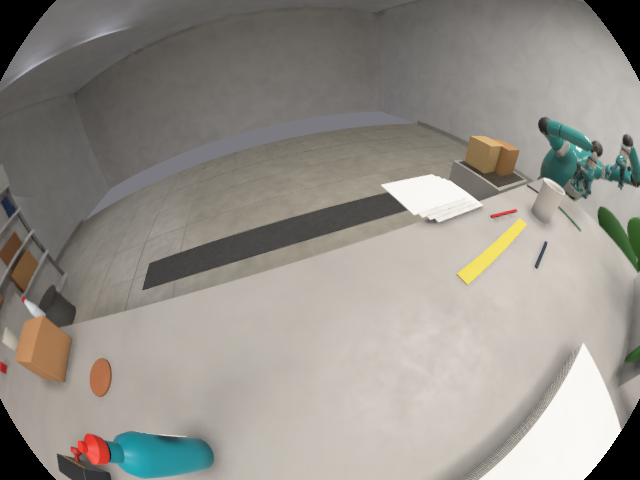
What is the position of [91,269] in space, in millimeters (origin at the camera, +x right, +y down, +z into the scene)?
(-3087, 399, 1701)

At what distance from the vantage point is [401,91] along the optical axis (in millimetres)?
4422

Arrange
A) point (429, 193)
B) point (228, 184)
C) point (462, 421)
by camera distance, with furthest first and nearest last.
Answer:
1. point (228, 184)
2. point (429, 193)
3. point (462, 421)

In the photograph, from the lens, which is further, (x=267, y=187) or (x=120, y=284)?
(x=267, y=187)

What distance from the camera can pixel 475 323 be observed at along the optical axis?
297 mm

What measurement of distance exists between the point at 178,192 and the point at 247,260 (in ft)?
7.139

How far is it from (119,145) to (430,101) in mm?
7981

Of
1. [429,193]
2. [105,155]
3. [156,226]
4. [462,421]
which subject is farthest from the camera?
[105,155]

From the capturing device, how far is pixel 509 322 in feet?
0.912

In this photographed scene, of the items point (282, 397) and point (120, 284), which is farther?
point (120, 284)

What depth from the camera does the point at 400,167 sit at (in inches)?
102.38

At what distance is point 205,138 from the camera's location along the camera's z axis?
467.2 centimetres

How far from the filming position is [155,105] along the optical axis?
11.553 feet

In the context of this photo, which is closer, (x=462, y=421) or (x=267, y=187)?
(x=462, y=421)

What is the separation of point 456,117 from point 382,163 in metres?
2.481

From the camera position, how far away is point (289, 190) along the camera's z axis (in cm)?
235.5

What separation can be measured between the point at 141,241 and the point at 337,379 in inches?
109.80

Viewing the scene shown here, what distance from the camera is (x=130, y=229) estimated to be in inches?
87.72

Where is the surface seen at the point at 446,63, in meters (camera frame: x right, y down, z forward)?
(2.553, -3.562, 2.758)

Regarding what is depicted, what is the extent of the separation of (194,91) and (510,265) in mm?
6147

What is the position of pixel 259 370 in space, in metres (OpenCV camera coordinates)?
(-0.095, 0.206, 0.287)

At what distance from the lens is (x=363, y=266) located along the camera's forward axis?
1.391 ft

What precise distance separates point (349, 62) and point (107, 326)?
6703 millimetres
